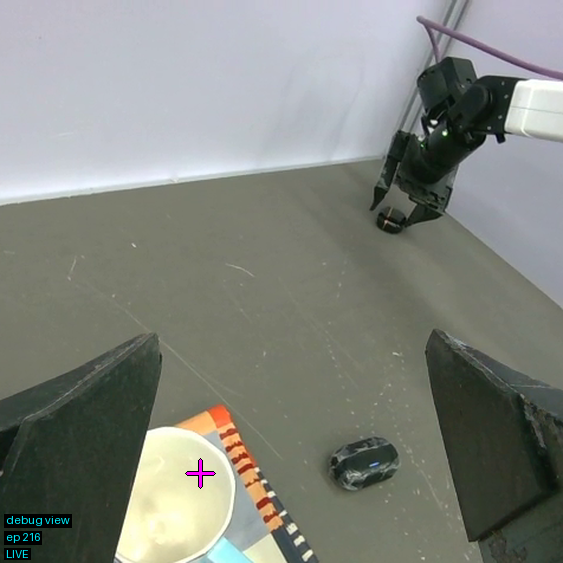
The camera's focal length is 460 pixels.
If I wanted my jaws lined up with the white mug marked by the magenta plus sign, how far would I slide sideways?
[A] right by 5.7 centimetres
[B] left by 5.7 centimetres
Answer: B
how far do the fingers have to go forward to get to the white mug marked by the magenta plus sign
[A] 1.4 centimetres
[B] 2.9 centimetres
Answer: A
